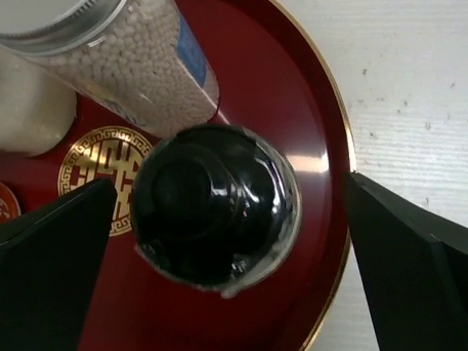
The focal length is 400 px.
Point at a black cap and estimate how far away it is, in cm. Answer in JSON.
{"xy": [214, 206], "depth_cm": 11.8}
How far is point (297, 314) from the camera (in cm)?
21.8
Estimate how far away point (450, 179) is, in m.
0.23
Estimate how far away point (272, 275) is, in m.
0.23
